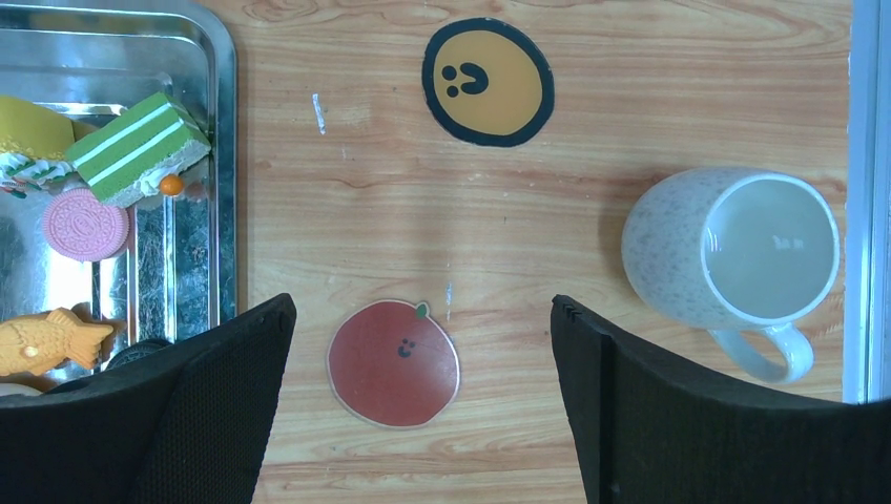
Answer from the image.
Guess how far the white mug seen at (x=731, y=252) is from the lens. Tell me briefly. Approximately 28.9 cm.
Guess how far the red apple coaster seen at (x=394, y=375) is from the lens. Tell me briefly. Approximately 29.5 cm.
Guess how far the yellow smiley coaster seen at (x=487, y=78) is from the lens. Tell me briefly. Approximately 29.7 cm.
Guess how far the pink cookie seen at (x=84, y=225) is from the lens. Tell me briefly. Approximately 26.8 cm.
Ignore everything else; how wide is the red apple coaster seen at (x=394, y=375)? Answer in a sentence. My estimate is 8.5 cm.
